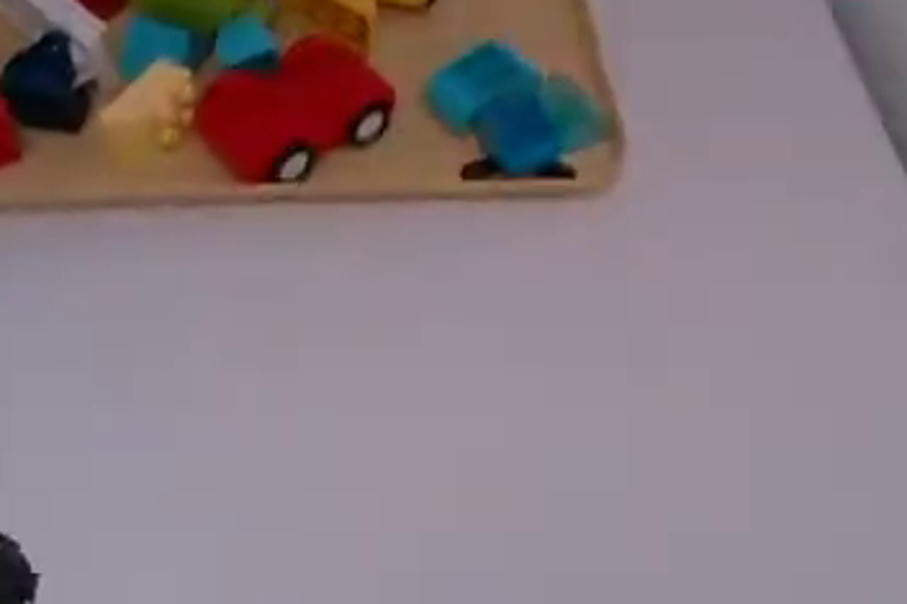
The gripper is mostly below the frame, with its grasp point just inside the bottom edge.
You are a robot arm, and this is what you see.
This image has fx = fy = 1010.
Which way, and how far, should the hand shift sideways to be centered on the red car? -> left by 119 mm
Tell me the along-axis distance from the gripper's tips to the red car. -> 388 mm
